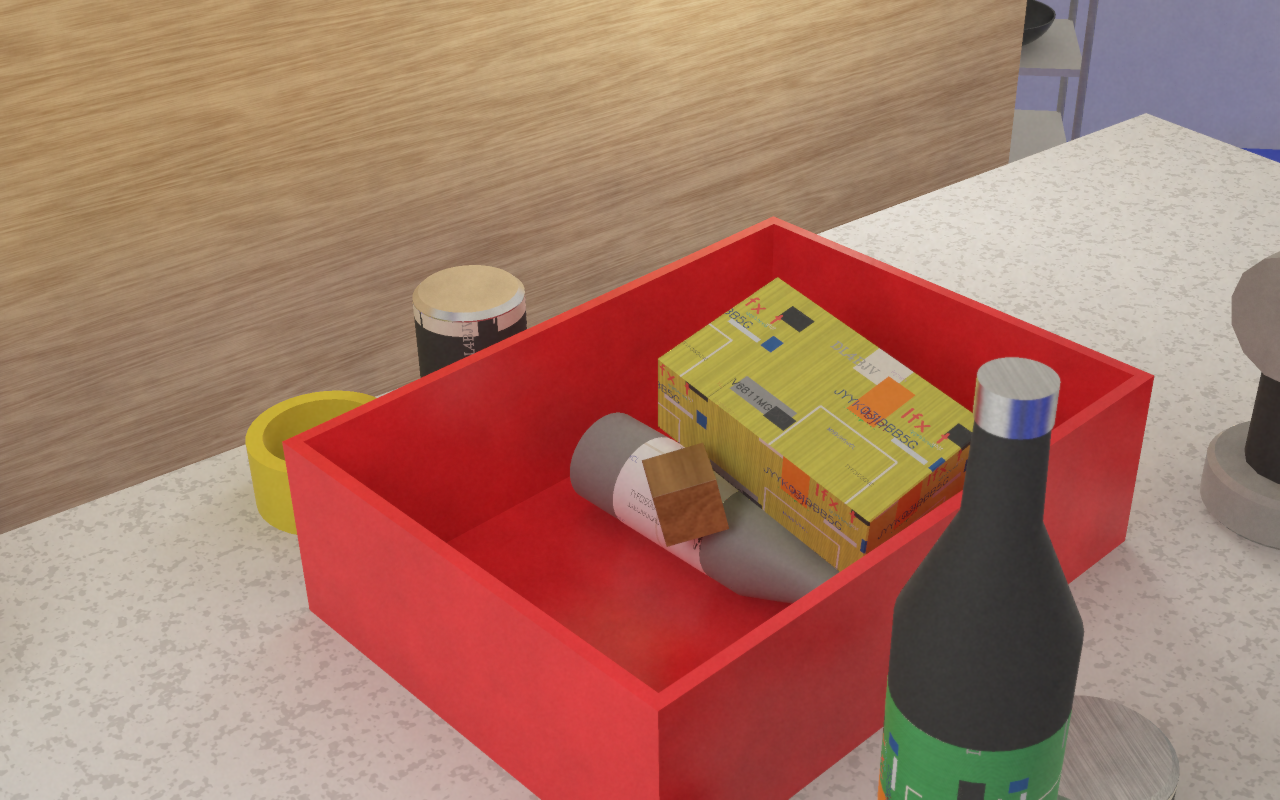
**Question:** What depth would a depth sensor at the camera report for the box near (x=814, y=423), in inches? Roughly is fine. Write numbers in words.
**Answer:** thirty-five inches

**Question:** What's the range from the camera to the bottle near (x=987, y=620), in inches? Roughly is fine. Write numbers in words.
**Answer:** twenty-four inches

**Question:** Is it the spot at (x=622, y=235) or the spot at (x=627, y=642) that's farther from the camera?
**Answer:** the spot at (x=622, y=235)

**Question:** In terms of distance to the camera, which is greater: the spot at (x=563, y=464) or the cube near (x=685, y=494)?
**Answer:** the spot at (x=563, y=464)

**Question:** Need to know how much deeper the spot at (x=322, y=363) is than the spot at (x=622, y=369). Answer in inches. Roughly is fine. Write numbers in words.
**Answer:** eleven inches

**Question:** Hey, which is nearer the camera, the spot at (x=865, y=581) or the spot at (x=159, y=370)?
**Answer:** the spot at (x=865, y=581)

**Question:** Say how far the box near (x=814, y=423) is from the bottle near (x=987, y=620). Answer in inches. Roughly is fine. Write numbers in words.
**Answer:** eleven inches

